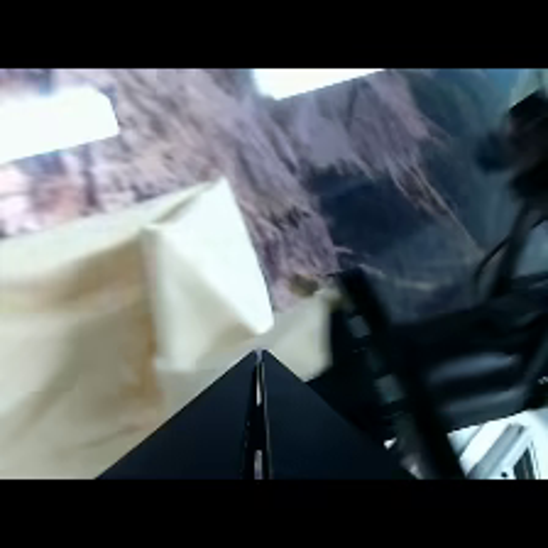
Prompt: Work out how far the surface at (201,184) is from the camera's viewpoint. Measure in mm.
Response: Roughly 537 millimetres from the viewpoint.

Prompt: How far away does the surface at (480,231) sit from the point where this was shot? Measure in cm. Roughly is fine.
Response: The surface at (480,231) sits about 85 centimetres away.

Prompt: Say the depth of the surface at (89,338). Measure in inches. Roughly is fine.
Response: The surface at (89,338) sits about 18 inches away.

